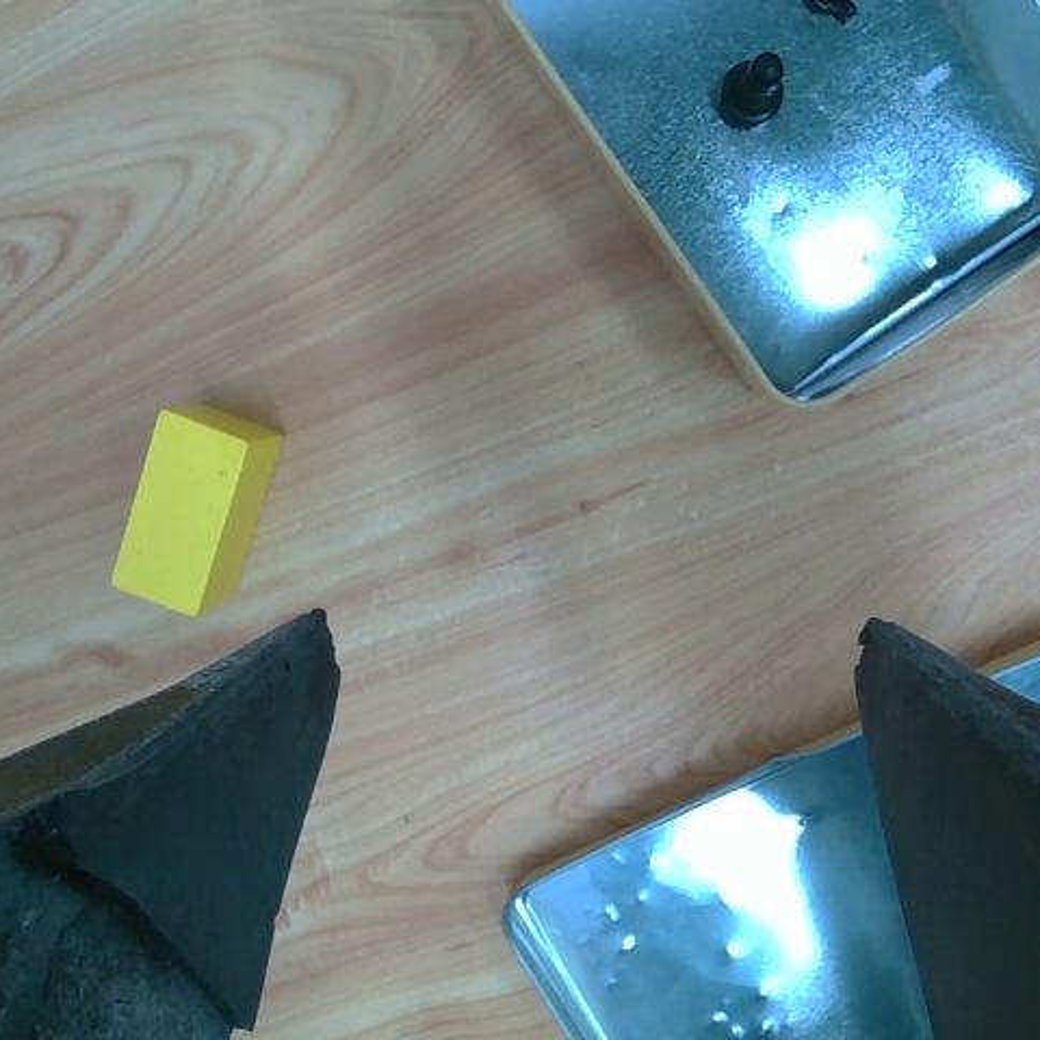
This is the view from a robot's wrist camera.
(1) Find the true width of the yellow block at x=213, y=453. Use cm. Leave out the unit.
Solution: 3.1
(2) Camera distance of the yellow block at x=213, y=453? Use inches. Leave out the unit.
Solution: 9.4
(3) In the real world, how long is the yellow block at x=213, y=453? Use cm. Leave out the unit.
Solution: 5.3
